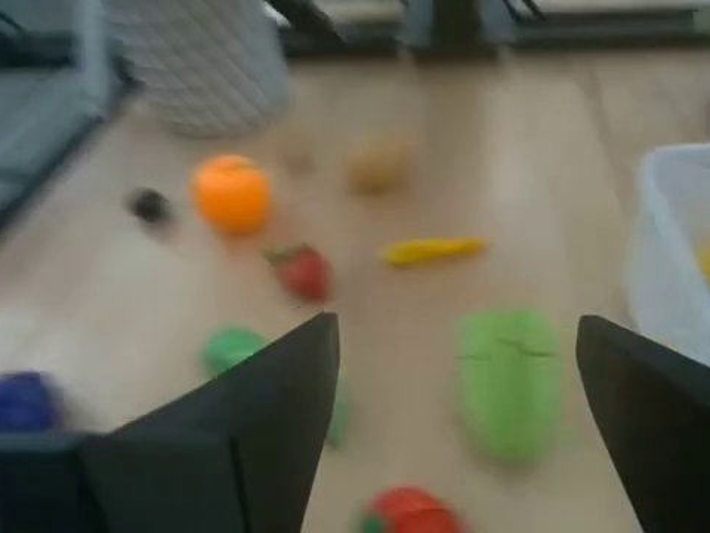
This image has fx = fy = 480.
The along-axis distance from the fingertips to the strawberry at pixel column 302, row 267 works out to 7.1 inches.
Counting only the direction the gripper points, the orange fruit at pixel column 232, row 184 is ahead of the jaw tips by 9.1 inches.
In the photo, the orange fruit at pixel column 232, row 184 is found to the left of the gripper.
With respect to the gripper tips, the lateral displacement of the strawberry at pixel column 302, row 267 is 3.2 inches to the left.
